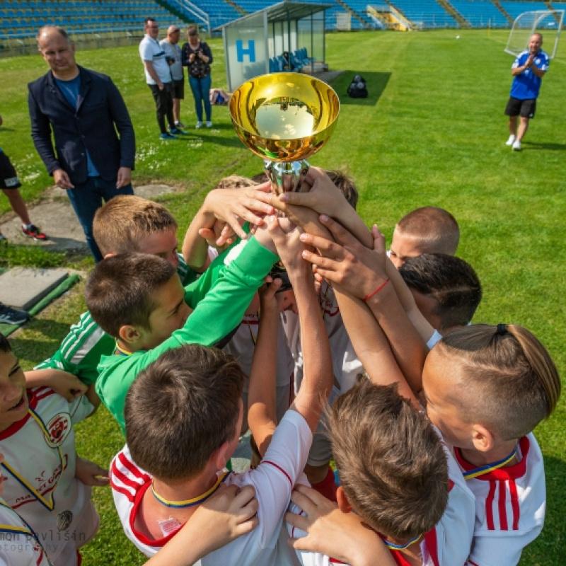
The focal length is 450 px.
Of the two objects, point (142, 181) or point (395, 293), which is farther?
point (142, 181)

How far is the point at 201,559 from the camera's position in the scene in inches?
51.4

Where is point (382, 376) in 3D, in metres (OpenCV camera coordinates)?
(0.33, 0.31, 1.50)

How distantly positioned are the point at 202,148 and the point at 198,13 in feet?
109

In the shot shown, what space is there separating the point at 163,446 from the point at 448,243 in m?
1.97

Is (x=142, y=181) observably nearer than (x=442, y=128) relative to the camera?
Yes

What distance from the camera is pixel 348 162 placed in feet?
26.2

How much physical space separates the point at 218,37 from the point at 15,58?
1554cm

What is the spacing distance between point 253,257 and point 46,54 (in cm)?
352

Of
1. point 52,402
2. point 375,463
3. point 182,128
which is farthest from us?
point 182,128

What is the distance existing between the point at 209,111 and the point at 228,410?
31.1 feet

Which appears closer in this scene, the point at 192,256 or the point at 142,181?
the point at 192,256

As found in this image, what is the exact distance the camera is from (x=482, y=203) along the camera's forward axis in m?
6.30

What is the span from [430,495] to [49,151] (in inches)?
168

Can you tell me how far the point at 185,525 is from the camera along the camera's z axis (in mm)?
1264

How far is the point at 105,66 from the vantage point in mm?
18344

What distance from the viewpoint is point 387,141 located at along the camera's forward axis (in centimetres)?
909

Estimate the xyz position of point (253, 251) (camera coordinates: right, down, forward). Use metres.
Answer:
(-0.10, -0.11, 1.51)

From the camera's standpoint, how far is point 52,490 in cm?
192

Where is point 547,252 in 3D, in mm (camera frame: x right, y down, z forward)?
(2960, -336, 5023)

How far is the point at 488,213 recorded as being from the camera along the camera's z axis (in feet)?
19.7

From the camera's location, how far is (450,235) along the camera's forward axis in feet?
8.45

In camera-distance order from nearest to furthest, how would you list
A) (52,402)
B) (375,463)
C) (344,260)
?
(375,463)
(344,260)
(52,402)
